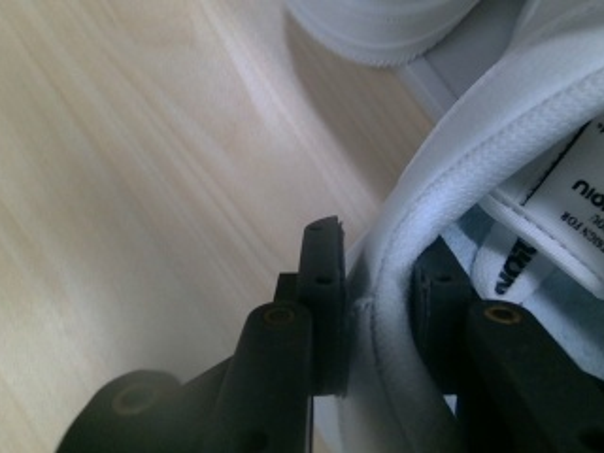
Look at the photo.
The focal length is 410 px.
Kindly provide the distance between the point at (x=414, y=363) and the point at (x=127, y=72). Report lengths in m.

Best guess: 0.184 m.

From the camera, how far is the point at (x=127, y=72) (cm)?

19.4 cm, roughly.

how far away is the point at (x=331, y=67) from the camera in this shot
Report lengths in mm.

Around 188 mm.

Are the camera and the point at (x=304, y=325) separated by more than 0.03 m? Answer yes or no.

yes

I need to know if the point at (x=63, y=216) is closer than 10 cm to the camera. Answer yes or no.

no

